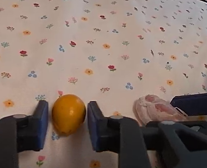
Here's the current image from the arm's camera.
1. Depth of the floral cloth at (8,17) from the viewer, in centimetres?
22.8cm.
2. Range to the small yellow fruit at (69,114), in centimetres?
15.6cm.
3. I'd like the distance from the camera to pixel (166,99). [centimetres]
21.7cm.
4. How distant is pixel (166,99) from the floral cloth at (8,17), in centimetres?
18.2cm.
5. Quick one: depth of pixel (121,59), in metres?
0.238m.
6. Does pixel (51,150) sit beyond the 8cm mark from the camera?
Yes.
